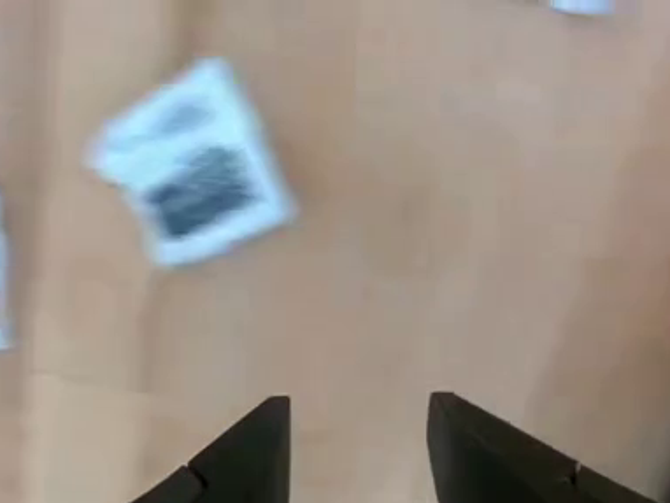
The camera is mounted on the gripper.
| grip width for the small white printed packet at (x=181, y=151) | 0.052 metres |
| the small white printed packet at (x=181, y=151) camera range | 0.183 metres |
